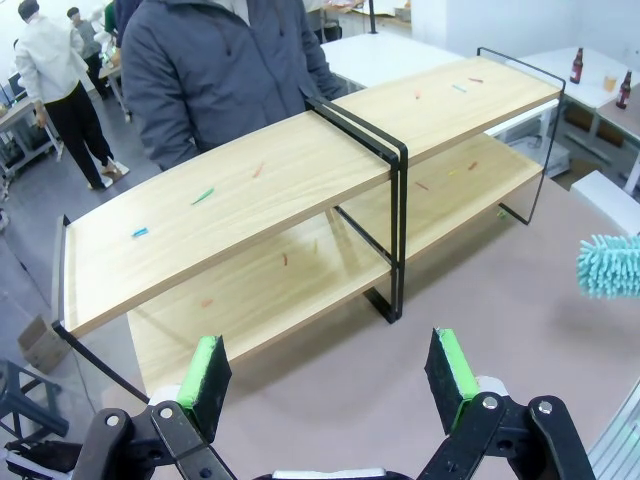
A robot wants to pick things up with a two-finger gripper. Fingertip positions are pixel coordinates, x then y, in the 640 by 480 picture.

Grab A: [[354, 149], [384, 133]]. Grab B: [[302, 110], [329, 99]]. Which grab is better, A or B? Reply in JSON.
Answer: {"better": "A", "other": "off_balance"}

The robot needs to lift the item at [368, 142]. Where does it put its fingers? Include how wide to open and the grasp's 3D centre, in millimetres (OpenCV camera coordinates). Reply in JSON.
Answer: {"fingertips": [[333, 140], [371, 120]], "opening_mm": 68, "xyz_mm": [44, -151, 457]}

